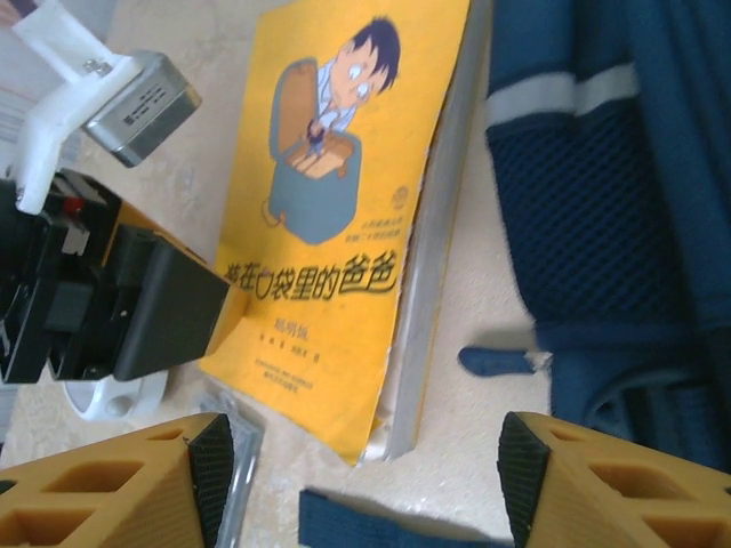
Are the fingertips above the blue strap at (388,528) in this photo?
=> yes
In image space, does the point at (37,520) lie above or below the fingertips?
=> below
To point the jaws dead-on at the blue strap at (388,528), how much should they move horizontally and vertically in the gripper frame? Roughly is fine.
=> 1 centimeter to the right, then 10 centimeters down
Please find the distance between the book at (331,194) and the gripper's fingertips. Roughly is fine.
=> ~13 centimeters
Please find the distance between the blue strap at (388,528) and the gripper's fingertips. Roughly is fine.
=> ~11 centimeters
